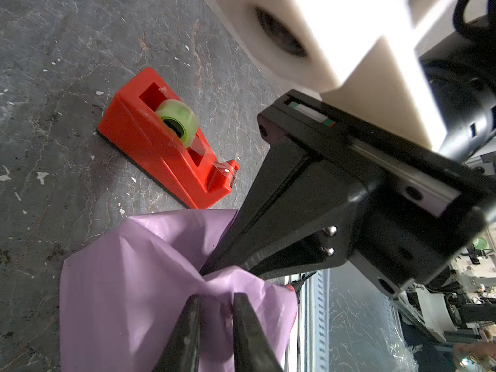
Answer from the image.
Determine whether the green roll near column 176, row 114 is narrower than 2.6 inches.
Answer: yes
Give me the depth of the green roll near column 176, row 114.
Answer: 0.215 metres
